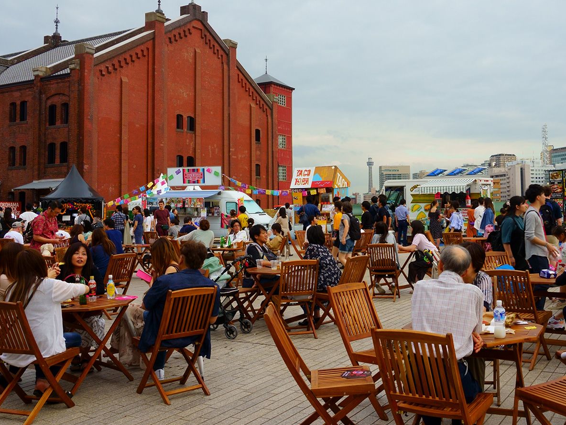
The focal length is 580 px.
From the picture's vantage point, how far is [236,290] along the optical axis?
26.8 feet

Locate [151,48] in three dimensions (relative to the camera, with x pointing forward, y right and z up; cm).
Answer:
(3585, -816, 1016)

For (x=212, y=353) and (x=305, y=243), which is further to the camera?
(x=305, y=243)

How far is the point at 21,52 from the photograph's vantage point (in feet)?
160

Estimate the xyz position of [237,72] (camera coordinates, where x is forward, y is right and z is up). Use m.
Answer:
(42.08, -3.29, 10.19)

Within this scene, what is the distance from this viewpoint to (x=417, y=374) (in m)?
3.38

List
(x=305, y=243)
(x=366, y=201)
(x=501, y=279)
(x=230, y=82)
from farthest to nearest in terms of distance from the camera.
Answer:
1. (x=230, y=82)
2. (x=366, y=201)
3. (x=305, y=243)
4. (x=501, y=279)

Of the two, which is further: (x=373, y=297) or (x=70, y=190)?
(x=70, y=190)

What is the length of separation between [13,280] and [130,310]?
1482 millimetres

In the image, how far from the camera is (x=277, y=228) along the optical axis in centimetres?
1073

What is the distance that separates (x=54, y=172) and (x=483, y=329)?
34.1 m

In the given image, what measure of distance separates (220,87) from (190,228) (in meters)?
28.7

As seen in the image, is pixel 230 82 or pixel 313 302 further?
pixel 230 82

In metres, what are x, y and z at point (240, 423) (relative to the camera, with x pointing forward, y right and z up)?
(4.74, -0.34, -1.71)

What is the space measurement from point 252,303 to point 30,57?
43892mm

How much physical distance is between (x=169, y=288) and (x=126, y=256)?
11.6 ft

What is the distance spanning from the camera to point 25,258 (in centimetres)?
491

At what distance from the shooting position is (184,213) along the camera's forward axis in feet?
87.8

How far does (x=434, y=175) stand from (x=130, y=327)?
32.0 metres

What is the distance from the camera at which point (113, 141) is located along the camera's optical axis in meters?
34.3

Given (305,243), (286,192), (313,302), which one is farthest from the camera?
(286,192)

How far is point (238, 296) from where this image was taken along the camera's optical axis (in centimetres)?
843

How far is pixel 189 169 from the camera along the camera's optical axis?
89.9 ft
